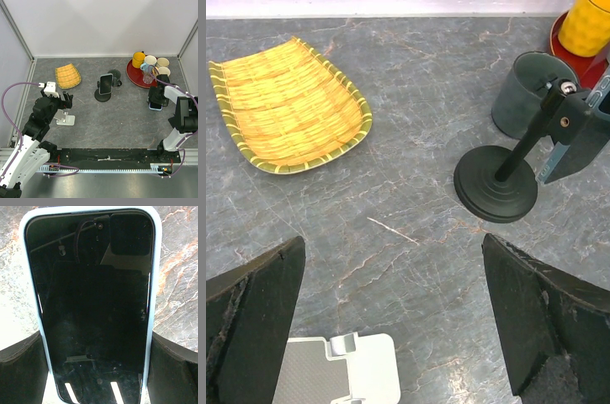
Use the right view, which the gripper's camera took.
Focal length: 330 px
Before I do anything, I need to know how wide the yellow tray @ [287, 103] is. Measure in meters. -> 0.17m
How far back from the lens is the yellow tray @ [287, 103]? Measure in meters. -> 0.45m
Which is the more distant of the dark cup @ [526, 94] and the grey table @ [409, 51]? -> the grey table
